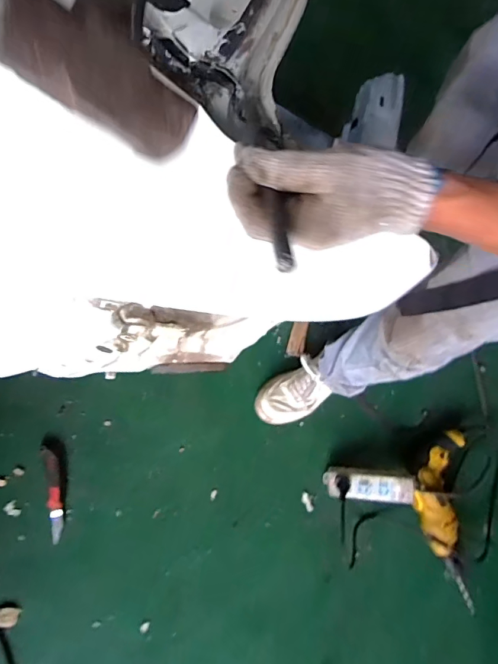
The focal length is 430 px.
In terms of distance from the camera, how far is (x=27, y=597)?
948 millimetres

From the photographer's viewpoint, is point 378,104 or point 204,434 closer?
point 378,104

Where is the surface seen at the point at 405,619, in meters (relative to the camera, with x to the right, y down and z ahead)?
(0.328, 0.612, 1.164)

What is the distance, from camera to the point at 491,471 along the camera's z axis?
1165 mm

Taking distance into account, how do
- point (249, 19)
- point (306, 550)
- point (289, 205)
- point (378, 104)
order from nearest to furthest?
point (289, 205)
point (249, 19)
point (378, 104)
point (306, 550)

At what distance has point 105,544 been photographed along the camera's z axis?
98.1 cm

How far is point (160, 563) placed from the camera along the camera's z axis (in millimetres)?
991

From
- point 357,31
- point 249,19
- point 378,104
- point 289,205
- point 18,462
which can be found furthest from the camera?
point 357,31

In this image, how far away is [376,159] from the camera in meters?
0.28

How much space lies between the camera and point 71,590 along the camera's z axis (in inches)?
37.74

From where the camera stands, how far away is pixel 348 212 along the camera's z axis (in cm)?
28.6

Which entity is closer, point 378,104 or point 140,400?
point 378,104

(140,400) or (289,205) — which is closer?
(289,205)

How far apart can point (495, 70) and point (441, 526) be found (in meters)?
0.91

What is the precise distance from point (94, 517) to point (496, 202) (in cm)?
98.1

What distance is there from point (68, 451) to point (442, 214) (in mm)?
948

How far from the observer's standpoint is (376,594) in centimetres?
113.6

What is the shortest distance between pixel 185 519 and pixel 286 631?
1.026 feet

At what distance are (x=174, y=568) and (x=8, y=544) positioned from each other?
1.170 feet

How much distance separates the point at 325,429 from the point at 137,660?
23.21 inches

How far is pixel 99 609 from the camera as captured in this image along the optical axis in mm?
967

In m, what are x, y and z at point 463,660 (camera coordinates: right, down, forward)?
(0.456, 0.699, 1.198)

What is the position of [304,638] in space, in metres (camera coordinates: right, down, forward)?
(0.097, 0.622, 1.082)
